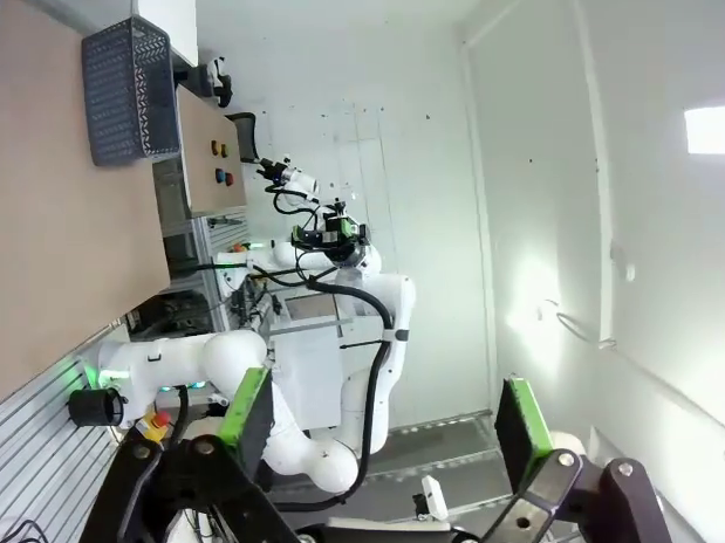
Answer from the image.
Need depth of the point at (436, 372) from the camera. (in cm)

The depth is 413.4 cm.

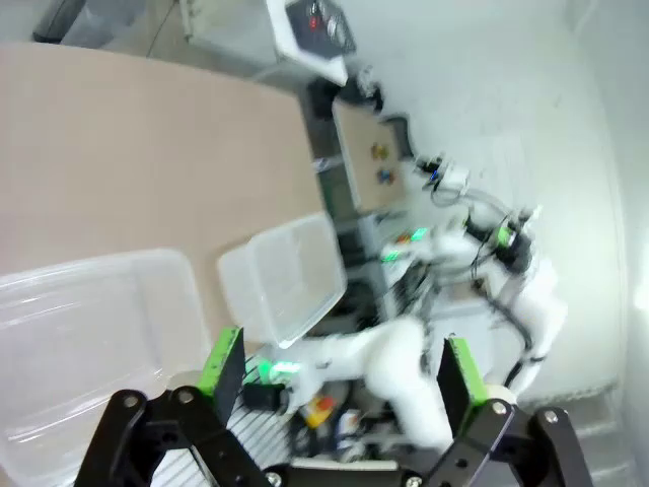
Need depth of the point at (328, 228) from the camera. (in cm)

The depth is 109.7 cm.

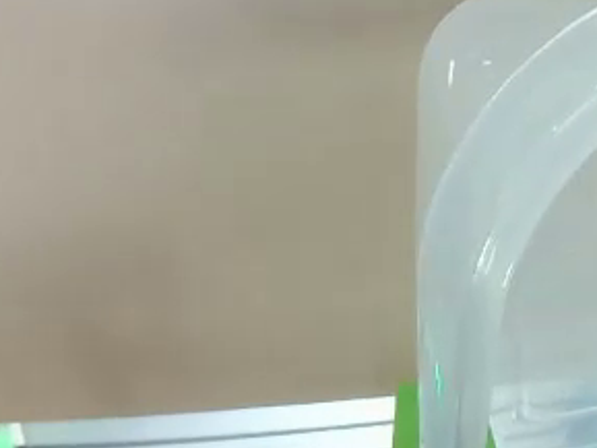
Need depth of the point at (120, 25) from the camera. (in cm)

The depth is 36.7 cm.

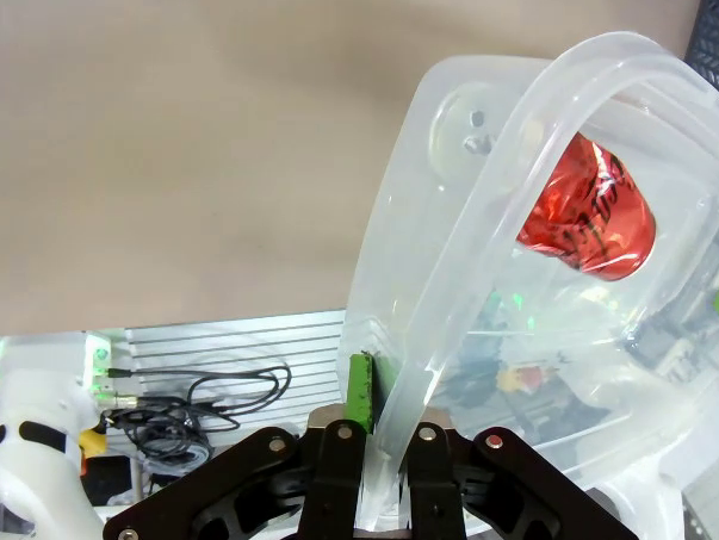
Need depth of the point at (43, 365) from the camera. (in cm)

The depth is 40.6 cm.

